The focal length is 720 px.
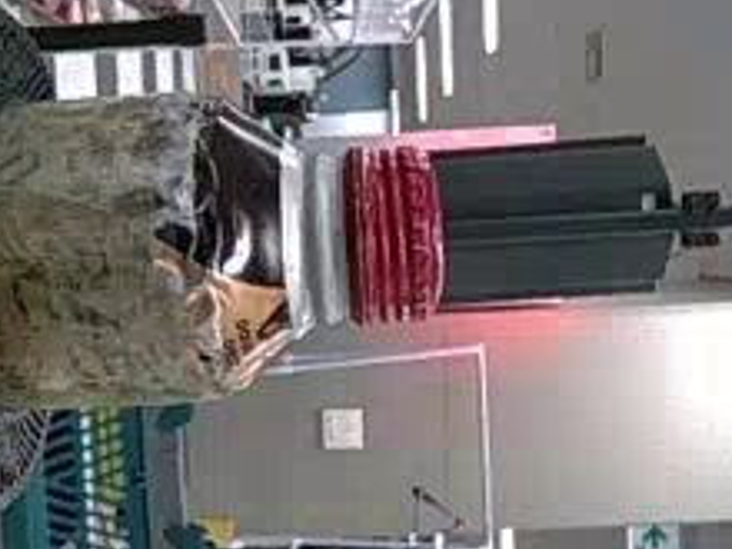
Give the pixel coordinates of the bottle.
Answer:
[101, 254]

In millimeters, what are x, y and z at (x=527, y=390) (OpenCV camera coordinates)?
(503, 367, 2330)

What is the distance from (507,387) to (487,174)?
3.160ft

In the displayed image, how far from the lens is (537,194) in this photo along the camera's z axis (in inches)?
60.88

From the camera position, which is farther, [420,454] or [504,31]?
[504,31]

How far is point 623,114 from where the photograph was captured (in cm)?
380.5

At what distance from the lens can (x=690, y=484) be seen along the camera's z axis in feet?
7.750

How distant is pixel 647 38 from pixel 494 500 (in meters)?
2.430

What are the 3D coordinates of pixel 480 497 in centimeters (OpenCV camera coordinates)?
(35.9, 70.7, 233.5)

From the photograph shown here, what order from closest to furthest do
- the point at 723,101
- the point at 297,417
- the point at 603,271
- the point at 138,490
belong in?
the point at 138,490 → the point at 603,271 → the point at 297,417 → the point at 723,101

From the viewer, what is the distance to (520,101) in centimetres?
531.4

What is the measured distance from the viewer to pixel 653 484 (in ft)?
7.739

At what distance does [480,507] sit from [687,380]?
0.757m

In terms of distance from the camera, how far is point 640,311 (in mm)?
2333

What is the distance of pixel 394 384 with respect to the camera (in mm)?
2312

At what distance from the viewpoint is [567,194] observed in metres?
1.548

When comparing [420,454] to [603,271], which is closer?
[603,271]

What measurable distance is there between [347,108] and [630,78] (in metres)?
4.246
